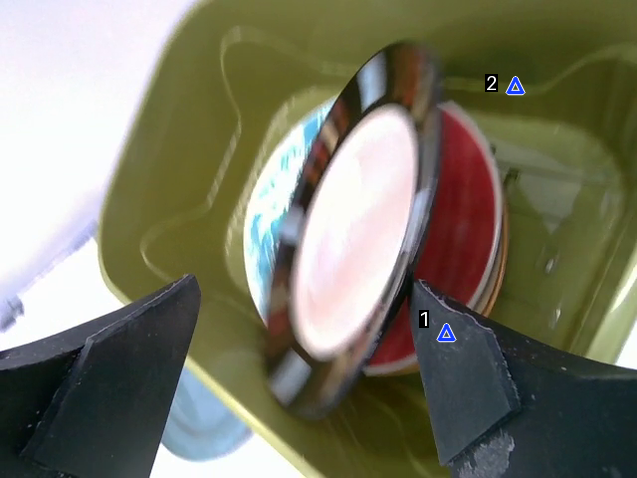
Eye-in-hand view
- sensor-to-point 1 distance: 4.2 in
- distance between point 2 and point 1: 9.2 in
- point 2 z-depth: 10.6 in
